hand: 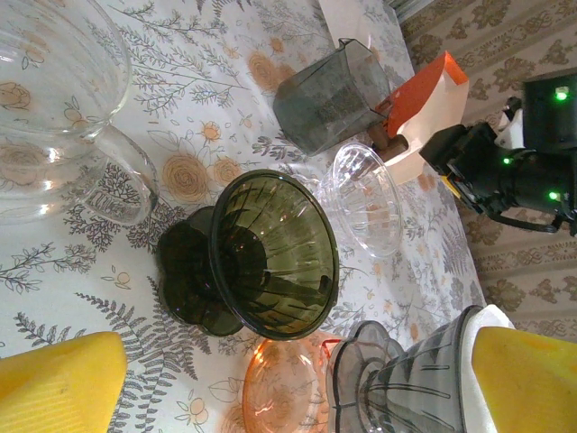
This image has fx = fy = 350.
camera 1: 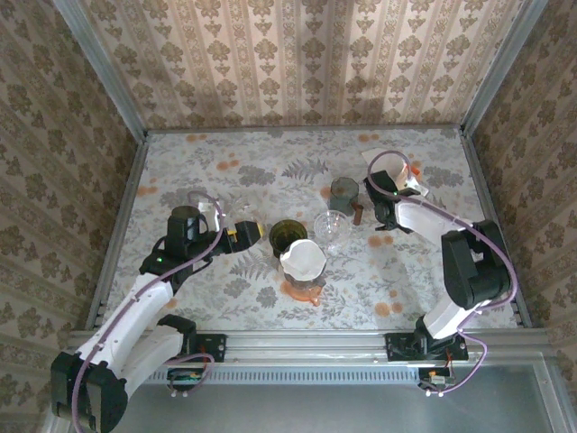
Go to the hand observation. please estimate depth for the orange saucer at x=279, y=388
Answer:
I'd say 28.5 cm.
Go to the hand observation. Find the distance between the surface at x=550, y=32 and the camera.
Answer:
Estimated at 63.9 cm.
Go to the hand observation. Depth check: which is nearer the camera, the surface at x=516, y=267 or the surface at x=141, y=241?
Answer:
The surface at x=141, y=241 is closer to the camera.
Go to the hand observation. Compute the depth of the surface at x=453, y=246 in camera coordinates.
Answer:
Depth: 64.6 cm.
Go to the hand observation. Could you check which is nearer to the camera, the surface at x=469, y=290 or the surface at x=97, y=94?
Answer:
The surface at x=97, y=94 sits closer.
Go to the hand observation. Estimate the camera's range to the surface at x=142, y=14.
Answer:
About 28.8 cm.
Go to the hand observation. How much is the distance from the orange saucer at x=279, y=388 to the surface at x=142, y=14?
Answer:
Just about 32.8 cm.
